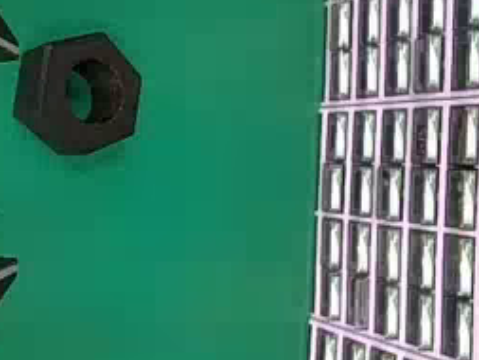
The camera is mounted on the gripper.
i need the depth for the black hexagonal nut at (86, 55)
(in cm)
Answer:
Maybe 30.4 cm.
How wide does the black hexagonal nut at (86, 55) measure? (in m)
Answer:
My estimate is 0.098 m.
